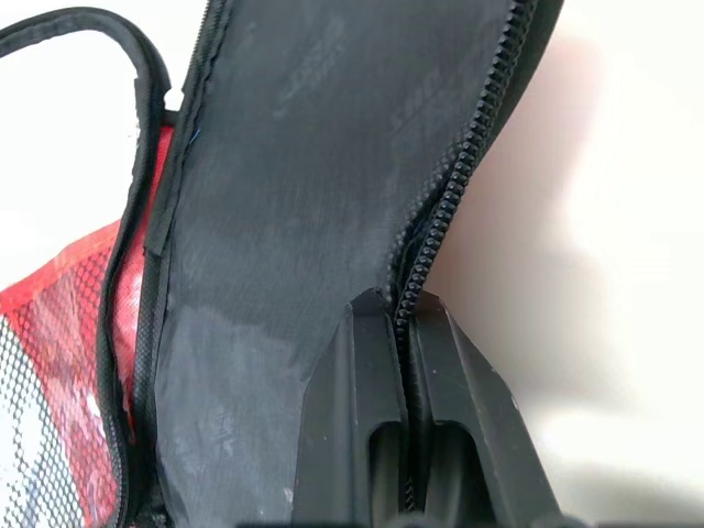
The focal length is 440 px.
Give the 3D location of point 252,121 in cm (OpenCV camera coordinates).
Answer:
(-3.3, -5.0, 15.1)

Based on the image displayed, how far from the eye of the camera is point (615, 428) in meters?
0.091

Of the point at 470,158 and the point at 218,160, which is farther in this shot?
the point at 218,160

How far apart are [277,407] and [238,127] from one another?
0.099 metres

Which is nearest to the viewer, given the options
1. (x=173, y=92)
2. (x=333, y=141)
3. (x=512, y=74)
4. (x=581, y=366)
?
(x=512, y=74)

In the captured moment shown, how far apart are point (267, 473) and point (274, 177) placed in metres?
0.086

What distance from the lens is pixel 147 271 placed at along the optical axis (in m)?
0.161

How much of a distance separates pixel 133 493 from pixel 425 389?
135 mm

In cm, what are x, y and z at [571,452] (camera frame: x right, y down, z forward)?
(4.8, 4.1, 9.3)

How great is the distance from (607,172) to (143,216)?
15.7 cm

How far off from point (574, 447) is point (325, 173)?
9.2cm

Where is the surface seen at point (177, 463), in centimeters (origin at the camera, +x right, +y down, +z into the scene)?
(-5.5, 6.5, 14.0)

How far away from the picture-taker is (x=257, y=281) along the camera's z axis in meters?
0.131

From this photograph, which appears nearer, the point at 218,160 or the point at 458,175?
the point at 458,175

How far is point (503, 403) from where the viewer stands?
0.206 ft

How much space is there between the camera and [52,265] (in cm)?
17.9

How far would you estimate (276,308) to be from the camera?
0.402ft

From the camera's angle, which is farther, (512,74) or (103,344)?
(103,344)

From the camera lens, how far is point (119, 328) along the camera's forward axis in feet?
0.528

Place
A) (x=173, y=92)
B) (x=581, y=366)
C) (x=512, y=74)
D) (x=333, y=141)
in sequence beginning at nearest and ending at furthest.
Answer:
(x=512, y=74) → (x=581, y=366) → (x=333, y=141) → (x=173, y=92)

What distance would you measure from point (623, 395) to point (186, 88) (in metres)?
0.180

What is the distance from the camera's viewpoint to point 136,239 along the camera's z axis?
6.58 inches

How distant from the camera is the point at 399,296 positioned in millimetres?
78
